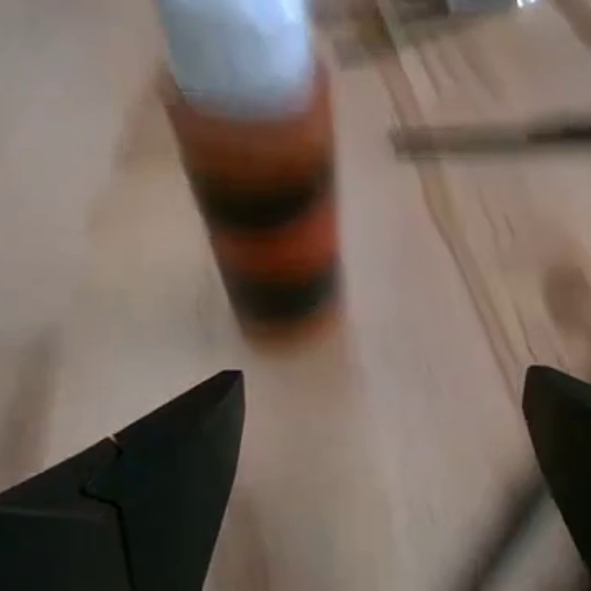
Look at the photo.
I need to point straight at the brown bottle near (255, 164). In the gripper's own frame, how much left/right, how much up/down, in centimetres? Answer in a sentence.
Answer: The alignment correction needed for the brown bottle near (255, 164) in the end effector's frame is 2.8 cm left and 4.3 cm up.
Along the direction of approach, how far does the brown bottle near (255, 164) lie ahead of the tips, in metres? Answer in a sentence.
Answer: For the fingertips to be even with the brown bottle near (255, 164), the arm must advance 0.009 m.
